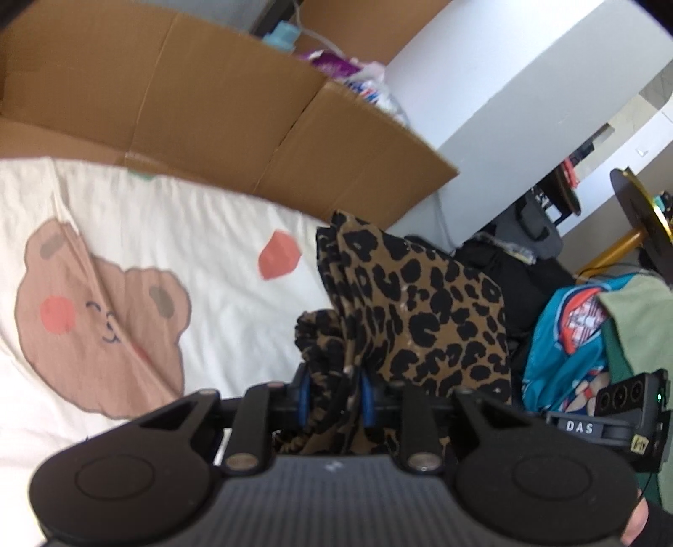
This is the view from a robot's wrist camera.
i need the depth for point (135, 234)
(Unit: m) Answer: 0.27m
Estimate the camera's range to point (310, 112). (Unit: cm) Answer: 32cm
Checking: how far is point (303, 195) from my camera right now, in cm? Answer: 43cm
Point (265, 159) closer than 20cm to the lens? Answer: No
